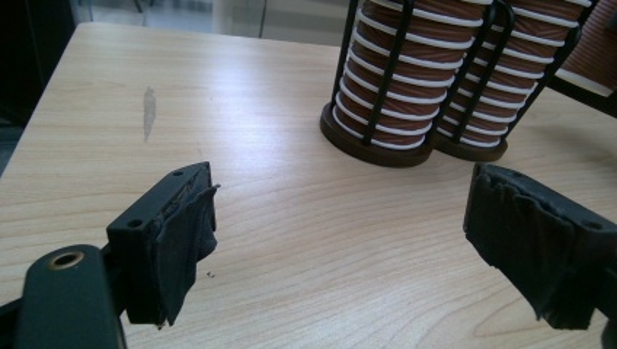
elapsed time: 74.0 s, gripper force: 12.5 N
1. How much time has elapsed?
74.0 s
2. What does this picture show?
A robot gripper's two dark jaws are open above a pale wood-grain table, with brown ribbed cylindrical objects ringed in white and held in dark frames near the far side.
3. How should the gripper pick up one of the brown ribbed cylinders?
Approach it slowly with the jaws open, close gently around its sides, and avoid bumping the one next to it.
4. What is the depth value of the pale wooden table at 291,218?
19.3 cm
